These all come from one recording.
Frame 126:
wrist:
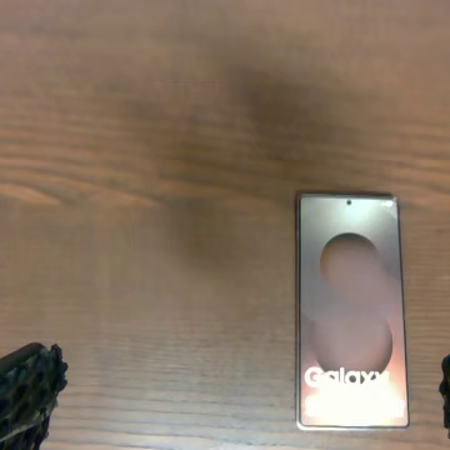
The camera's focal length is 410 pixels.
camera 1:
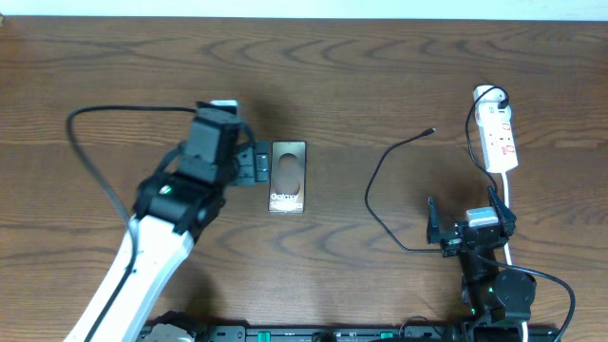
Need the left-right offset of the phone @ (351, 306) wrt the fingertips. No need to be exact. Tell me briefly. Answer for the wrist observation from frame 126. That's 7 cm to the right.
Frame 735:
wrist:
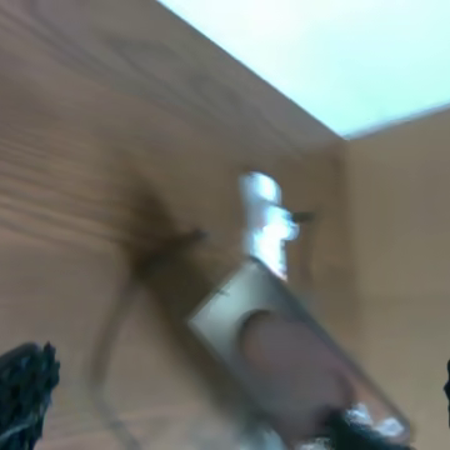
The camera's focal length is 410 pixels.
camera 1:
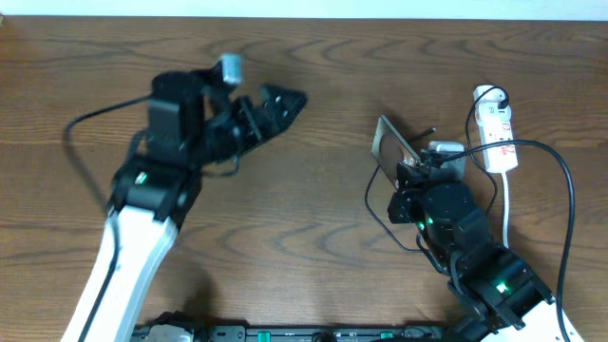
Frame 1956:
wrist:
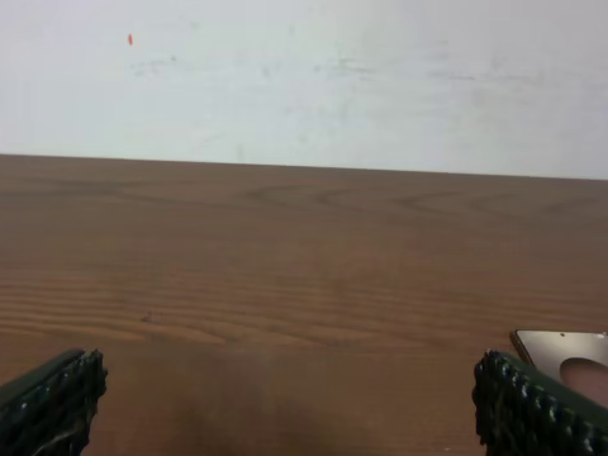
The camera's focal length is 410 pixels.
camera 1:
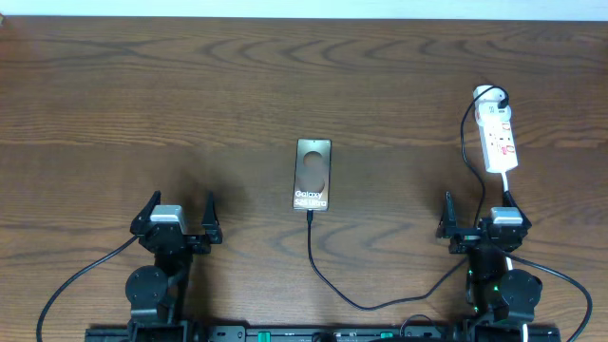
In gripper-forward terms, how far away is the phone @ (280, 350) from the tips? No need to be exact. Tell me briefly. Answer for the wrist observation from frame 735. I'd say 15 cm.
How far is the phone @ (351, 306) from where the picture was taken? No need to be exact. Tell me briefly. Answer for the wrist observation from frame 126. About 29 cm.
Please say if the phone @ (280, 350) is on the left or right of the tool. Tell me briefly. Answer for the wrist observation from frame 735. The phone @ (280, 350)? right.
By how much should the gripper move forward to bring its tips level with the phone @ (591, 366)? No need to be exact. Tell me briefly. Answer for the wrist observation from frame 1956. 17 cm.
